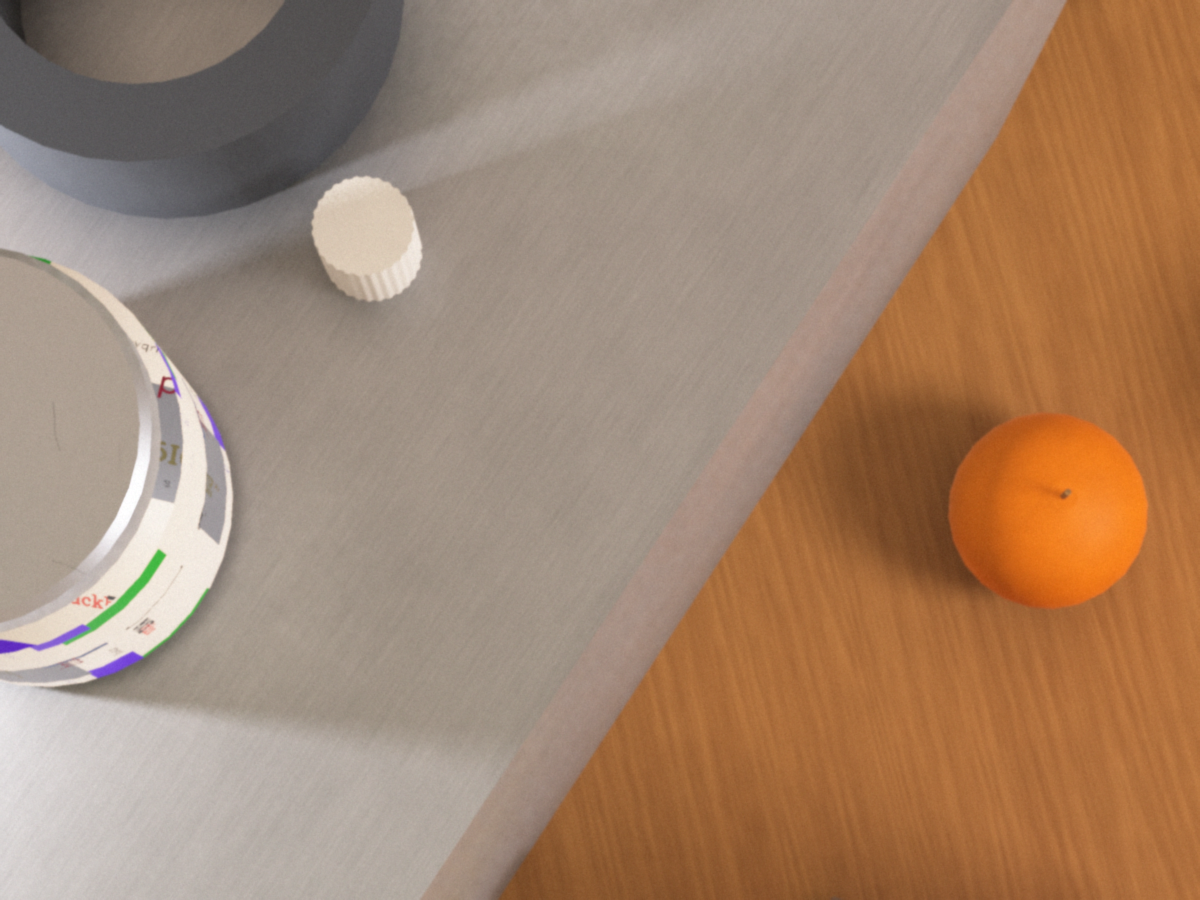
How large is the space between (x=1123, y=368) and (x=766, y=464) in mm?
214

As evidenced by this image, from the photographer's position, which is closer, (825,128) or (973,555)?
(825,128)

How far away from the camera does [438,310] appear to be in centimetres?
61.4

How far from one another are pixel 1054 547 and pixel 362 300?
0.422 m

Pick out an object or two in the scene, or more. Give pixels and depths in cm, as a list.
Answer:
- cap (367,238): 59.0 cm

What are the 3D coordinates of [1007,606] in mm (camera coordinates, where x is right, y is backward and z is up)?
(163, -1025, -63)

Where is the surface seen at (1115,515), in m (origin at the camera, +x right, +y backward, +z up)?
(0.194, -0.966, -0.025)

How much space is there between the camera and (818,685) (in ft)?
3.345

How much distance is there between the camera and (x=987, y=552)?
0.975 metres

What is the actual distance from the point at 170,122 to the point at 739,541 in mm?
495

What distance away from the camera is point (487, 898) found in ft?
2.991

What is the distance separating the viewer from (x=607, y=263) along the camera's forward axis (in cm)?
61.6

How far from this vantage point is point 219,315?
61.3 centimetres

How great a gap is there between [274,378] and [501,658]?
0.086 m

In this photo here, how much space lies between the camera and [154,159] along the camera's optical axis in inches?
22.46

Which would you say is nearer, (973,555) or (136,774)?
(136,774)

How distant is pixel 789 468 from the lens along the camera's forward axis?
1.035 metres
